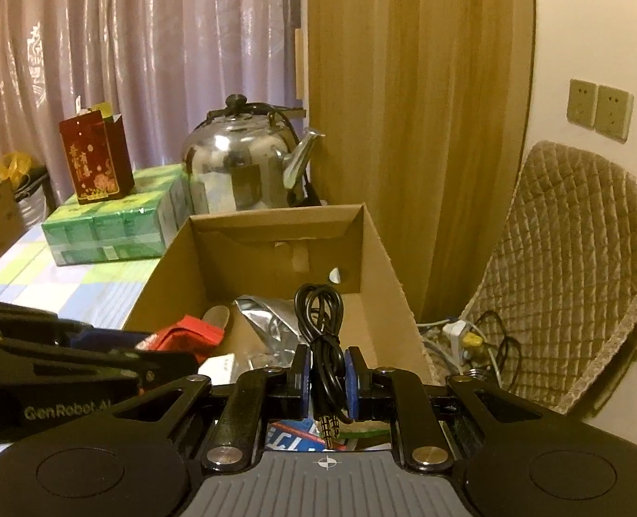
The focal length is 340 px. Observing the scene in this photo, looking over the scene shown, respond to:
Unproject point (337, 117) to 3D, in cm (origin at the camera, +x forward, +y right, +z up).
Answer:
(65.5, 3.6, 27.9)

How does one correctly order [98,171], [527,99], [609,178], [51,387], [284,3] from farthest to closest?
[284,3] > [527,99] > [98,171] > [609,178] > [51,387]

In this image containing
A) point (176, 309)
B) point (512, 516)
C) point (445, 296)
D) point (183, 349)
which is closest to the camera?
point (512, 516)

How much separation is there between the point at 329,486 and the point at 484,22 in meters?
0.80

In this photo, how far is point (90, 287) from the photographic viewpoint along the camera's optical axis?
0.49m

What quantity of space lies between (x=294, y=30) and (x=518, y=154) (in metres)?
1.02

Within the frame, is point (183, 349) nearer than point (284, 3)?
Yes

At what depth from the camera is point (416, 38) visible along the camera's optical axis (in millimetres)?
571

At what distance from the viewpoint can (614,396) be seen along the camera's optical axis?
40.9cm

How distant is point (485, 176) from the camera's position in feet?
2.41

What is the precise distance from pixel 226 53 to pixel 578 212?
1.38 meters

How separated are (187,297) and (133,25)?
146.9 centimetres

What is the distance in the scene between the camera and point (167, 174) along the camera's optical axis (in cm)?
64.8

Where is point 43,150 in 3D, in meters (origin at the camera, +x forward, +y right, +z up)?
(1.316, -1.402, 0.568)

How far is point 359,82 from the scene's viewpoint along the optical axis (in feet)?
2.03

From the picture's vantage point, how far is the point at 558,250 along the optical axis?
0.52 meters

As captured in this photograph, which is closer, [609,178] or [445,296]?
[609,178]

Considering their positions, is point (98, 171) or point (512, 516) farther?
point (98, 171)

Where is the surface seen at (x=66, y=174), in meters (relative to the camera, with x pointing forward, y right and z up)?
(1.400, -1.275, 0.435)

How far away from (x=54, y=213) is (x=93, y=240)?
0.13 metres

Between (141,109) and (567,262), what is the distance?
1.63 m

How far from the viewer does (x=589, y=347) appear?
409mm

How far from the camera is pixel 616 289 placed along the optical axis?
369mm
